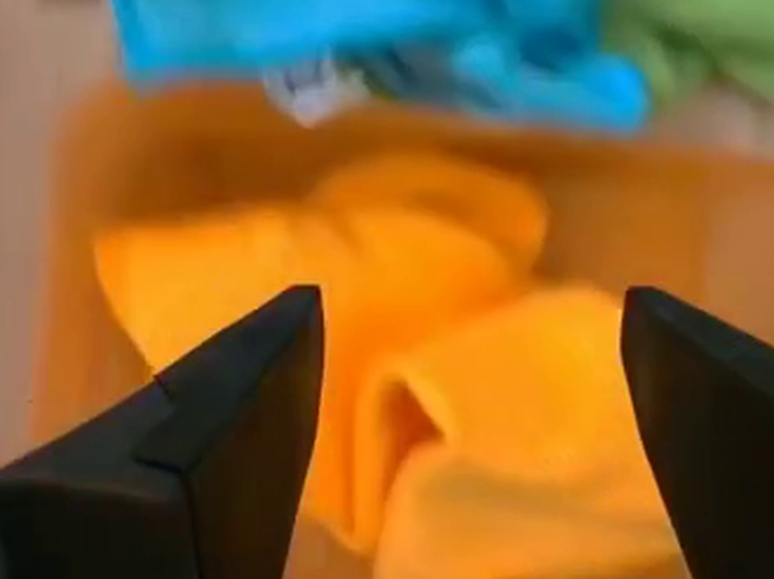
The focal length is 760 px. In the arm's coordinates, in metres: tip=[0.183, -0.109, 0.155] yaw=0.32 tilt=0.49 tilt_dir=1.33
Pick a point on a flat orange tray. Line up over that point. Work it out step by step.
Flat orange tray: at (83, 237)
Spot straight below the gripper: (340, 285)
Gap right in the picture ≈ -0.078 m
Gap up in the picture ≈ 0.014 m
Picture right, in the arm's axes = (cos(yaw), sin(yaw)) = (cos(0.32), sin(0.32)) = (0.949, 0.315)
Picture up, in the arm's axes = (-sin(yaw), cos(yaw)) = (-0.315, 0.949)
Move = gap right × picture right + gap up × picture up = -0.078 × (0.949, 0.315) + 0.014 × (-0.315, 0.949) = (-0.078, -0.011) m
Goal = tip + move = (0.183, -0.109) + (-0.078, -0.011) = (0.105, -0.120) m
Length of the move = √((-0.078)² + (-0.011)²) = 0.079 m
Lined up before moving (within 0.02 m)? 0.079 ≥ 0.02, so no
